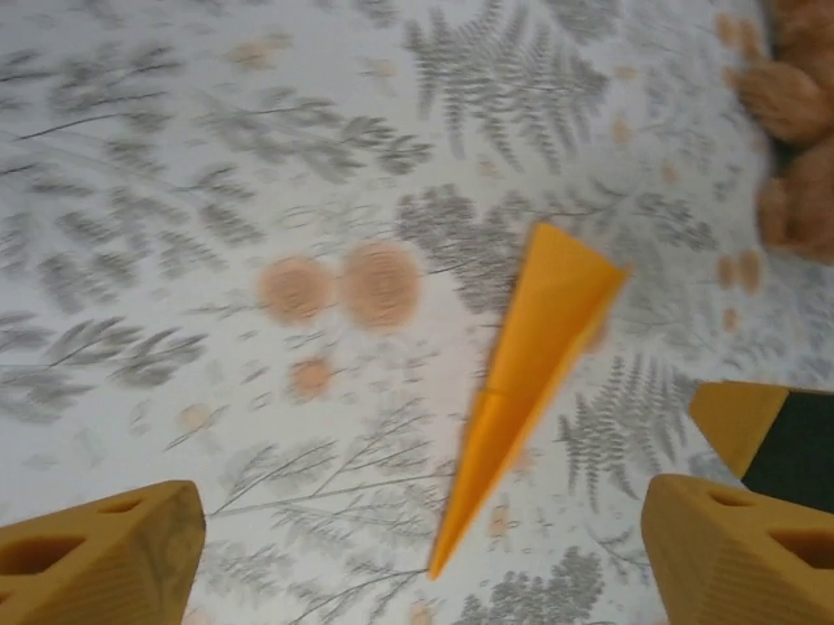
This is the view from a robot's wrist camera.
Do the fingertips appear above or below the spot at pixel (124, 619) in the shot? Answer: In the shot, the fingertips are above the spot at pixel (124, 619).
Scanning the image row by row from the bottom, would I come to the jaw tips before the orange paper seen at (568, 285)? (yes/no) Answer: Yes.
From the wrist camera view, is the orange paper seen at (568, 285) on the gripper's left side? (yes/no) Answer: no
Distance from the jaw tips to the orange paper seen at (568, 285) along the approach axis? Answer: Around 21.1 cm forward.
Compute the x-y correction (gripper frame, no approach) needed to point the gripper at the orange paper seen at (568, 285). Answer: It's 8.8 cm right and 4.3 cm down in the gripper's frame.
